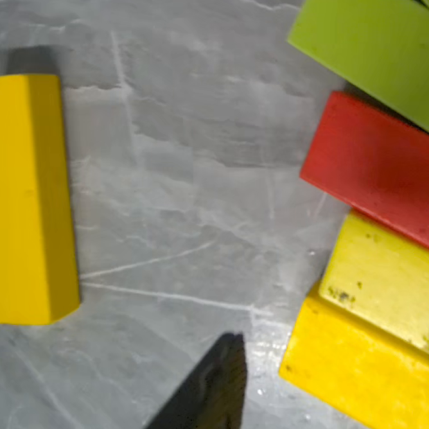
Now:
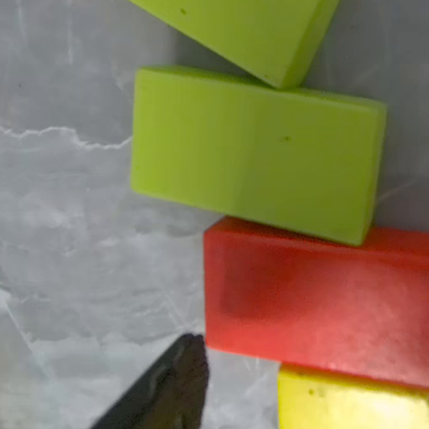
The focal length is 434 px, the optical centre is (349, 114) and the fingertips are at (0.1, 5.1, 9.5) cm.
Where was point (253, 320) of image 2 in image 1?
[345, 168]
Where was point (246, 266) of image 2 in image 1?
[357, 127]
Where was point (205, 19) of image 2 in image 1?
out of view
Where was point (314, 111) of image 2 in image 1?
out of view
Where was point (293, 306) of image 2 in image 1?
[379, 169]
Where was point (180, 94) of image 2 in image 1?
out of view
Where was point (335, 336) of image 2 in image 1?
[402, 201]
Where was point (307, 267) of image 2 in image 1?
[401, 145]
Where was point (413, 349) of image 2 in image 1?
out of view
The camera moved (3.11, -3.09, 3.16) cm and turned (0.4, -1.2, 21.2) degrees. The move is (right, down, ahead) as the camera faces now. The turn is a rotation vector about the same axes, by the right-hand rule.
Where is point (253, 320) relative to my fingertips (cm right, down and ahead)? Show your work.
Match in image 1: (345, 168)
Lens distortion: small
Without the rotation = (345, 168) rotated by (-0.4, 1.2, -21.2) degrees = (374, 167)
Parallax in y = 167 - 320 = -153 px
Pixels from centre = 167 - 114 = 53 px
Depth = (focal length * move down - pixels from centre * move ahead) / parallax = (434 * (-3.09) - 53 * 3.16) / (-153) = (-1341.06 - 167.48) / (-153) = -1508.54 / (-153) = 9.9 cm
Right of the camera: about -2.2 cm
Down from the camera: about 4.4 cm
Offset = (right, down, depth) - fingertips = (-2.2, 4.4, 9.9) - (0.1, 5.1, 9.5) = (-2.3, -0.7, 0.4) cm
Between the fingers? maybe
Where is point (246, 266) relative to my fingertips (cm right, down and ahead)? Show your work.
Match in image 1: (357, 127)
Lens distortion: small
Without the rotation = (357, 127) rotated by (-0.4, 1.2, -21.2) degrees = (371, 125)
Parallax in y = 125 - 266 = -141 px
Pixels from centre = 125 - 114 = 11 px
Depth = (focal length * move down - pixels from centre * move ahead) / parallax = (434 * (-3.09) - 11 * 3.16) / (-141) = (-1341.06 - 34.76) / (-141) = -1375.82 / (-141) = 9.8 cm
Right of the camera: about -2.3 cm
Down from the camera: about 3.2 cm
Offset = (right, down, depth) - fingertips = (-2.3, 3.2, 9.8) - (0.1, 5.1, 9.5) = (-2.4, -1.9, 0.3) cm
Between the fingers? maybe
